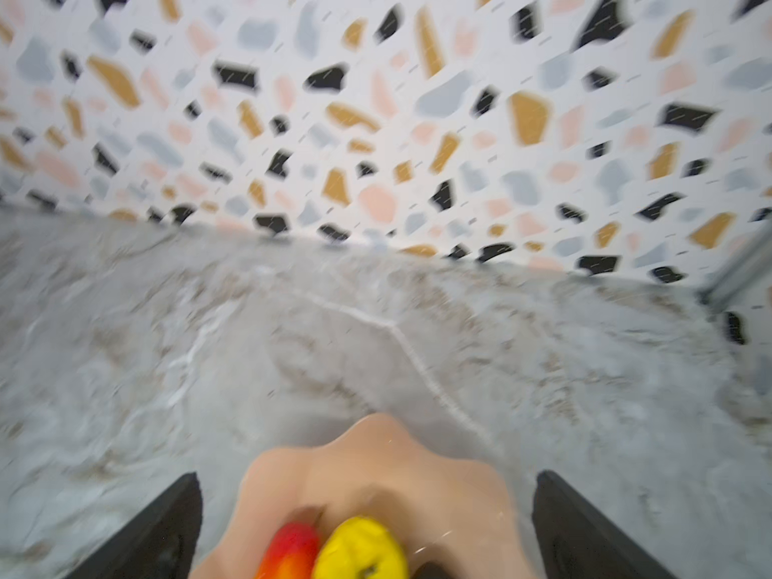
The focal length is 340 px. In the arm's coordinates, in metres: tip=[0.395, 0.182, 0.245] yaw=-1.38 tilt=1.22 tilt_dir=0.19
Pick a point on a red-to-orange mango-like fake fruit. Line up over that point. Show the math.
Red-to-orange mango-like fake fruit: pixel (281, 570)
Spot straight below the gripper: (365, 568)
Offset right in the picture ~ -0.055 m
Offset up in the picture ~ 0.000 m
Picture right, in the arm's axes = (cos(yaw), sin(yaw)) = (cos(-1.38), sin(-1.38)) = (0.190, -0.982)
Picture up, in the arm's axes = (-sin(yaw), cos(yaw)) = (0.982, 0.190)
Move = offset right * picture right + offset up * picture up = -0.055 * (0.190, -0.982) + 0.000 * (0.982, 0.190) = (-0.010, 0.054) m
Target = tip + move = (0.395, 0.182) + (-0.010, 0.054) = (0.385, 0.236) m
Distance to move = sqrt((-0.010)**2 + 0.054**2) = 0.055 m
Lined up before moving (within 0.02 m)? 0.055 >= 0.02, so no
